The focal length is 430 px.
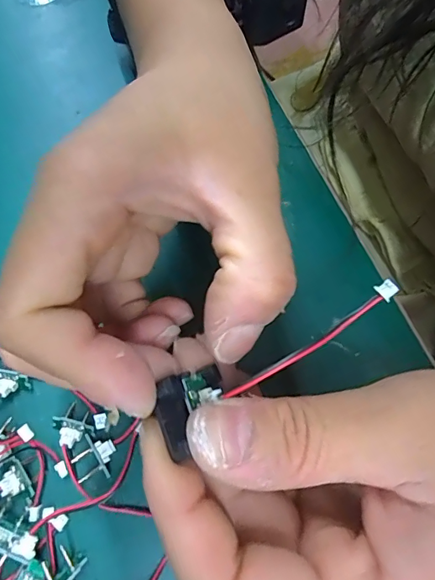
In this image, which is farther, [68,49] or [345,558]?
[68,49]

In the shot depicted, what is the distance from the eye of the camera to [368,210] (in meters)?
0.280

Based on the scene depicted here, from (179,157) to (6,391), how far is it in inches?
4.52

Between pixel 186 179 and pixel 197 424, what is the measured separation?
61 millimetres

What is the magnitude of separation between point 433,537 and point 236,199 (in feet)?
0.281

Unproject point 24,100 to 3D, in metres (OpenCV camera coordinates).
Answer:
(-0.110, -0.107, 0.226)

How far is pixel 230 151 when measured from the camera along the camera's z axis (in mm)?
113

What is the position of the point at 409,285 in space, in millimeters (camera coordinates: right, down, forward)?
(123, -5, 283)

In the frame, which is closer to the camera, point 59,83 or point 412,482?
point 412,482

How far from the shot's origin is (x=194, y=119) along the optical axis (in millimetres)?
112

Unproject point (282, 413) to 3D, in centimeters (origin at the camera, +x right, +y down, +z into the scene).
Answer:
(1.5, 2.9, 10.8)

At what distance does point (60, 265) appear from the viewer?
0.319 feet

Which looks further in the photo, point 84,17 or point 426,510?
point 84,17

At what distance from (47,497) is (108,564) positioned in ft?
0.100

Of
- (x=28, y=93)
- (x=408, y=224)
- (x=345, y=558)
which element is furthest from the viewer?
(x=408, y=224)

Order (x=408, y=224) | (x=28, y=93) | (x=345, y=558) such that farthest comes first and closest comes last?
(x=408, y=224) > (x=28, y=93) > (x=345, y=558)

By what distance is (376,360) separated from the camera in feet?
0.597

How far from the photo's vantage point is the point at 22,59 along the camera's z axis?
232mm

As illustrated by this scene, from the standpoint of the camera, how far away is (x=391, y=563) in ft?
0.317

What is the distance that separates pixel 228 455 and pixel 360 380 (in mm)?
97

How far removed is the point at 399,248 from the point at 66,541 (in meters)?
0.237

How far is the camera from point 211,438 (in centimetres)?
10.2

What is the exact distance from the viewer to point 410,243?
0.272 meters
